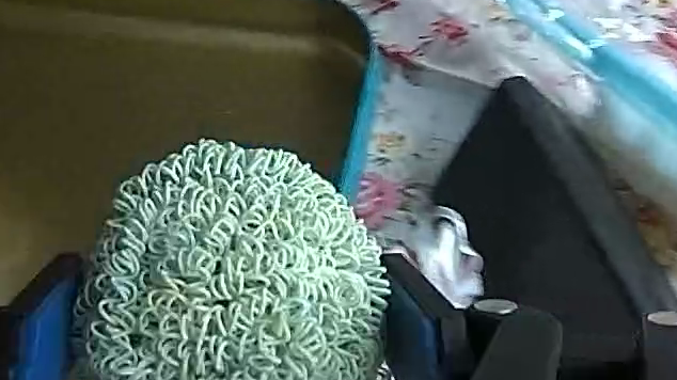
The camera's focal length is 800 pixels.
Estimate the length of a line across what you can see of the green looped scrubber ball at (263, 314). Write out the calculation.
Real span ≈ 4.7 cm
Edge pixels: (77, 310), (381, 318)
Span in pixels = √((381 − 77)² + (318 − 310)²) = 304 px
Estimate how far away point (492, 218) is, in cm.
26.5
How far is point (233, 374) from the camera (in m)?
0.108
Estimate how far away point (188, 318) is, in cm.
11.1
